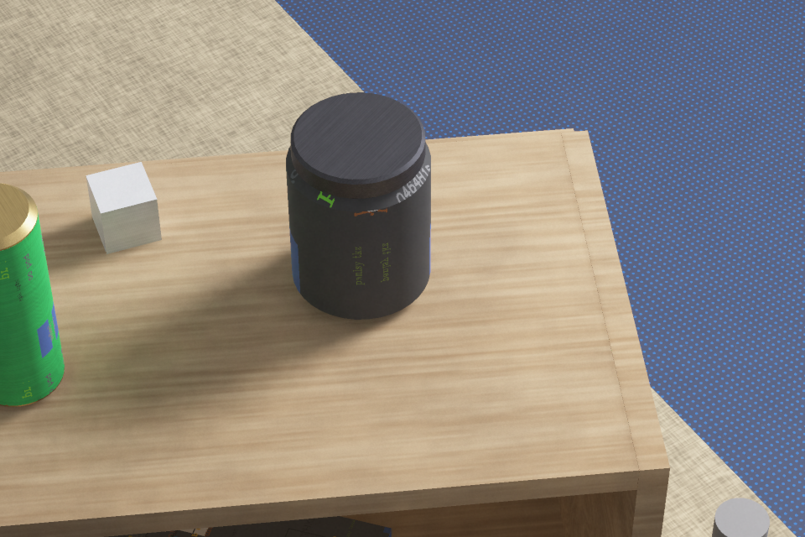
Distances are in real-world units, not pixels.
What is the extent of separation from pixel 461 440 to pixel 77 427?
21.8cm

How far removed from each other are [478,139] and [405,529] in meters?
0.307

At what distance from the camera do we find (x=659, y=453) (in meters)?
1.232

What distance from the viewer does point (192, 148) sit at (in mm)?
1857

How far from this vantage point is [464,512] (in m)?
1.566

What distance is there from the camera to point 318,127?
1251 mm

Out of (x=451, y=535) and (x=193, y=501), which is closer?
(x=193, y=501)

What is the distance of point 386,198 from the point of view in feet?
4.051

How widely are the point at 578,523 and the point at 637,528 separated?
0.221m

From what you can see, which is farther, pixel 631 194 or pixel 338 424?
pixel 631 194

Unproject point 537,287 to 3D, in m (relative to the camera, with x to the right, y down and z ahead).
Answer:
(0.081, 0.011, 1.322)

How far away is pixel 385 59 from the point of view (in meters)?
3.195

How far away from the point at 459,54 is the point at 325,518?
1743mm

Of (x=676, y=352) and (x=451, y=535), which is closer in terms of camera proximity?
(x=451, y=535)

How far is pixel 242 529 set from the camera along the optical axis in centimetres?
152.8

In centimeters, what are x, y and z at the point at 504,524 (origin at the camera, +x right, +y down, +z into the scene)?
(7.2, 18.2, 155.8)

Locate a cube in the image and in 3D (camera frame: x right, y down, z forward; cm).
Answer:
(124,207), at (-16.7, -3.7, 132.2)

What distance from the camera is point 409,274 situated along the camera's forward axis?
4.219 ft
